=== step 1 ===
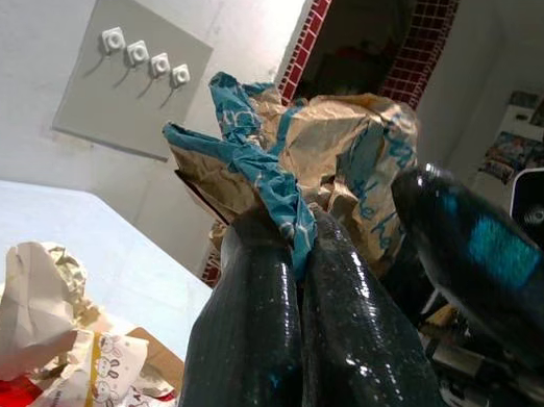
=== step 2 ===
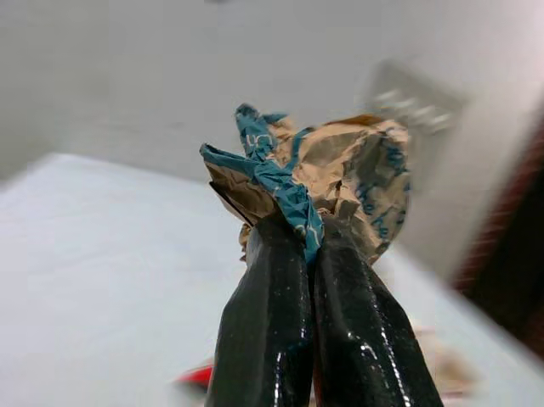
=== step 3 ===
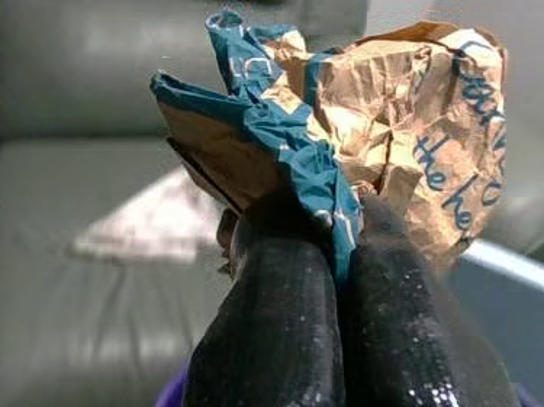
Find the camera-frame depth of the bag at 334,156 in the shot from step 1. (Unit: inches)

4.9

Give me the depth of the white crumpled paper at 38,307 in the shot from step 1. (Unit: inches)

11.0

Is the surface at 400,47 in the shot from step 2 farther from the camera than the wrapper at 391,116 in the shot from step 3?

yes

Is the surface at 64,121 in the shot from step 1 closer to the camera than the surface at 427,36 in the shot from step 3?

no

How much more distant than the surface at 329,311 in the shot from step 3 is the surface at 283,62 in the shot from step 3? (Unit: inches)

2.4

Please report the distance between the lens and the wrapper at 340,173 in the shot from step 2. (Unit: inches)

5.0

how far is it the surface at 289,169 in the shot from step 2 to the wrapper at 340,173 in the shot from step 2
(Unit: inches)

0.8

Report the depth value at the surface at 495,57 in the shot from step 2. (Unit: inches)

38.8

